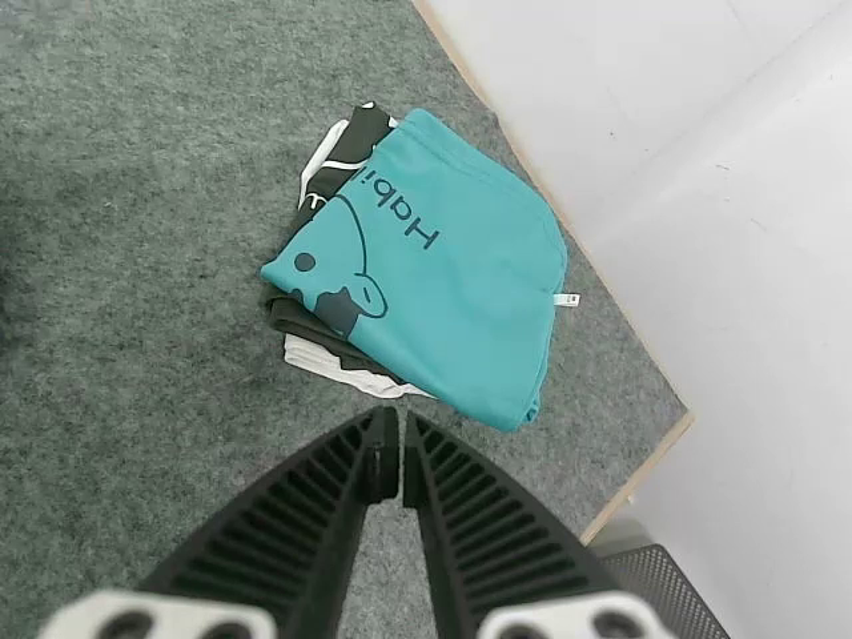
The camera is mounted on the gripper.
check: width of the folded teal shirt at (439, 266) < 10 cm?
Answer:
No.
